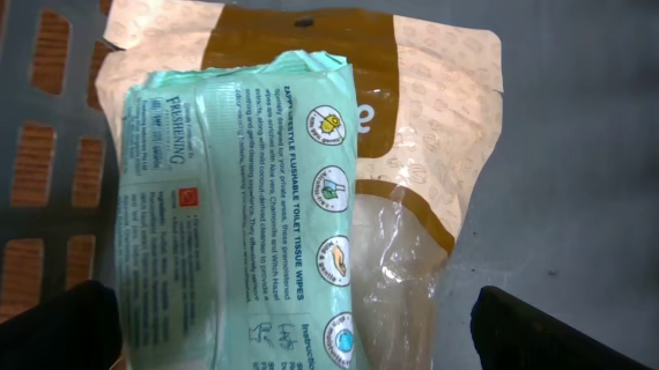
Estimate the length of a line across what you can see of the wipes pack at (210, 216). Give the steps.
Physical size: about 6.6 cm
Edges: (117, 219), (352, 212)
Apparent size = sqrt((352 - 117)^2 + (219 - 212)^2) = 235 px
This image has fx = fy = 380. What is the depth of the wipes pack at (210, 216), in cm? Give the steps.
Depth = focal length * physical size / apparent size = 380 * 6.6 / 235 = 10.7 cm
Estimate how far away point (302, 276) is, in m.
0.10
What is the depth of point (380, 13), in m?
0.15
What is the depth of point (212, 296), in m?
0.10
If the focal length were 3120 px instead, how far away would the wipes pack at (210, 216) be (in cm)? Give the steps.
Depth = focal length * physical size / apparent size = 3120 * 6.6 / 235 = 87.6 cm
